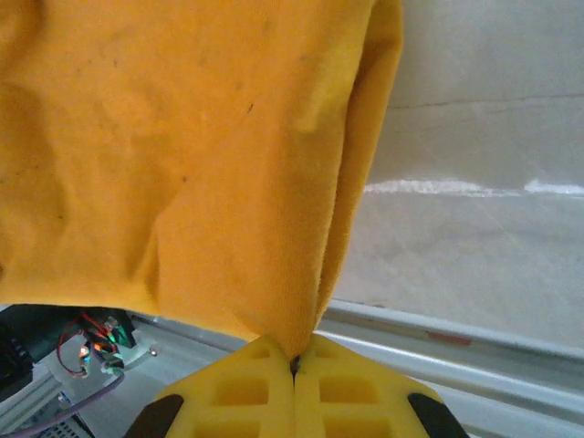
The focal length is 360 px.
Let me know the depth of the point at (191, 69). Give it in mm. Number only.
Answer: 152
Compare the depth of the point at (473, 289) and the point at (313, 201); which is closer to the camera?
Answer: point at (313, 201)
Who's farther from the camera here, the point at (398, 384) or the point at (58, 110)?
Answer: point at (58, 110)
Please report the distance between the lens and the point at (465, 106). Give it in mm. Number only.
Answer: 113
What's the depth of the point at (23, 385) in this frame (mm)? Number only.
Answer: 338
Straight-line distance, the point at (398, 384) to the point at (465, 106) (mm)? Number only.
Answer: 90
